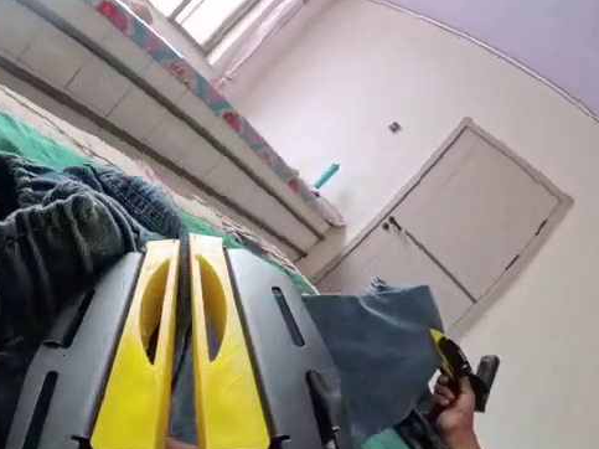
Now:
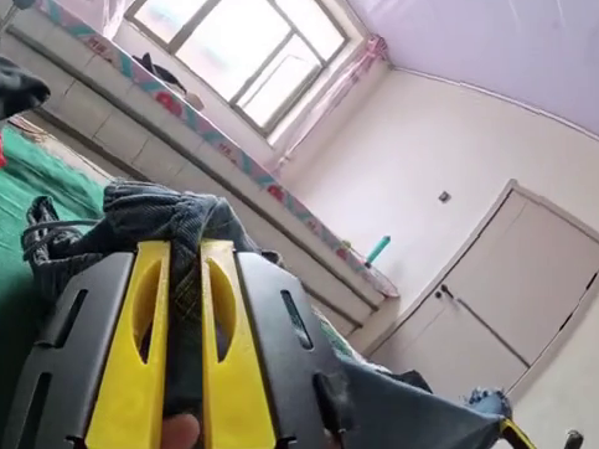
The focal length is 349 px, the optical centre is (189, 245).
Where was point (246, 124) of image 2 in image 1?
[186, 41]
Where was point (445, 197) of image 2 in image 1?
[396, 128]
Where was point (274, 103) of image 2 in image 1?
[217, 19]
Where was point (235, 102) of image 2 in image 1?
[173, 17]
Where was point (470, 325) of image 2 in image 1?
[420, 258]
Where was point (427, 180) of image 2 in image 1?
[377, 108]
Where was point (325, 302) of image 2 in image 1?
[272, 232]
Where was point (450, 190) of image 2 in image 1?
[401, 121]
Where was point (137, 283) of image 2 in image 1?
moved
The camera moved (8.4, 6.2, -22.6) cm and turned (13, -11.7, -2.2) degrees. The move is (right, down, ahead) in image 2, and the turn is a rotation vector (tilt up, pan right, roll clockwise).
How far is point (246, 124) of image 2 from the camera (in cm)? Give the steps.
Match in image 1: (186, 41)
Lens distortion: too large to triangulate
Depth by eye ≈ 394.8 cm
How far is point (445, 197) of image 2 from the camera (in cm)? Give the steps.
Match in image 1: (396, 128)
Lens distortion: too large to triangulate
Depth by eye ≈ 272.6 cm
